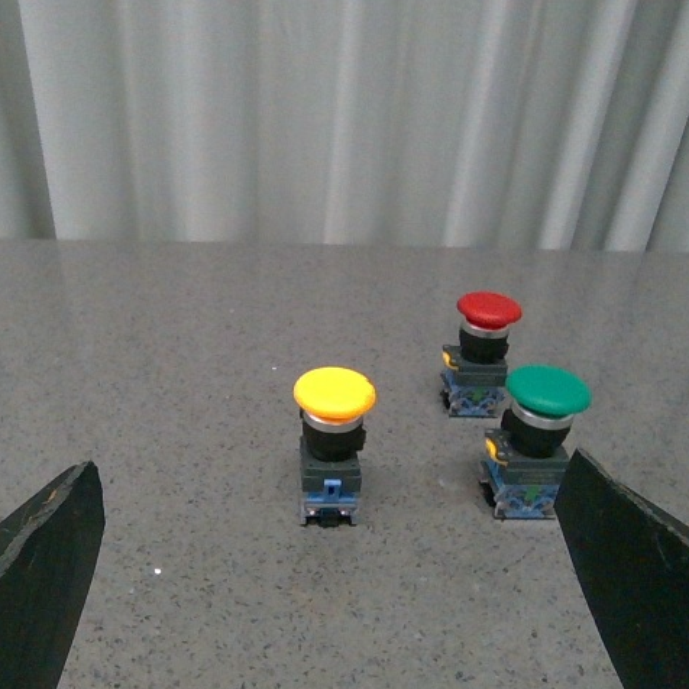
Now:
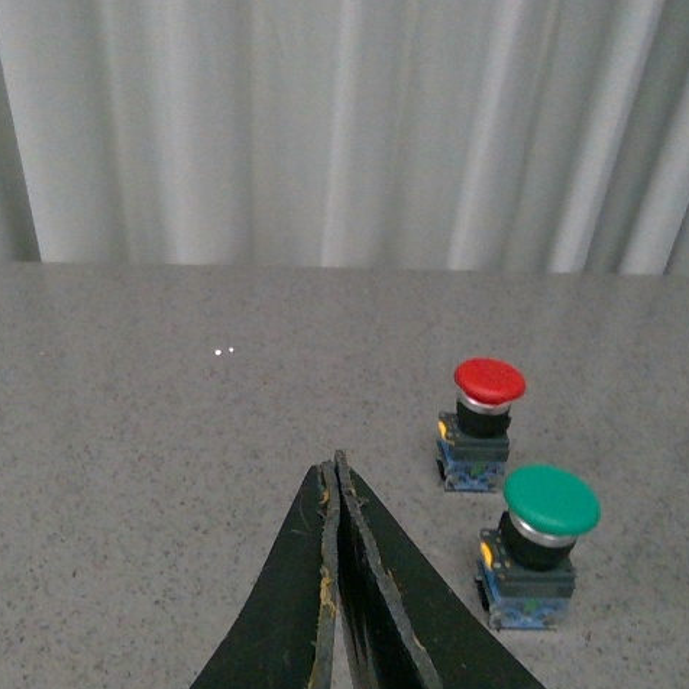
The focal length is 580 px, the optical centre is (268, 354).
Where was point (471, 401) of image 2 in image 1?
[472, 327]
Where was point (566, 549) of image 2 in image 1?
[562, 433]
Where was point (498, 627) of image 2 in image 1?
[502, 517]
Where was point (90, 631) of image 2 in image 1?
[131, 523]
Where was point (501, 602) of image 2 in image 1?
[505, 491]
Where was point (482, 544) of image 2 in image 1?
[486, 443]
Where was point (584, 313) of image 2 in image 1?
[572, 281]
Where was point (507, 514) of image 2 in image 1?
[509, 409]
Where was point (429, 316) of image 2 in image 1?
[427, 283]
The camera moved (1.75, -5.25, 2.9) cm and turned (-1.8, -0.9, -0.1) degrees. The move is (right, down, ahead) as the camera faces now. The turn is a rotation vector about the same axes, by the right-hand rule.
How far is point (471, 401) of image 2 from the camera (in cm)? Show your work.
Match in image 1: (472, 327)
Lens distortion: small
With the camera's turn undone = (472, 327) rotated by (1.8, 0.9, 0.1) degrees = (483, 309)
Parallax in y = 309 − 401 = -92 px
Pixels from centre = 309 − 354 = -45 px
Depth = (focal length × move down − pixels from centre × move ahead) ÷ parallax = (580 × (-5.25) − (-45) × 2.9) ÷ (-92) = (-3045 − (-130.5)) ÷ (-92) = -2914.5 ÷ (-92) = 31.7 cm
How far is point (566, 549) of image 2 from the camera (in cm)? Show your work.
Match in image 1: (562, 433)
Lens distortion: small
With the camera's turn undone = (562, 433) rotated by (1.8, 0.9, 0.1) degrees = (572, 416)
Parallax in y = 416 − 549 = -133 px
Pixels from centre = 416 − 354 = 62 px
Depth = (focal length × move down − pixels from centre × move ahead) ÷ parallax = (580 × (-5.25) − 62 × 2.9) ÷ (-133) = (-3045 − 179.8) ÷ (-133) = -3224.8 ÷ (-133) = 24.2 cm
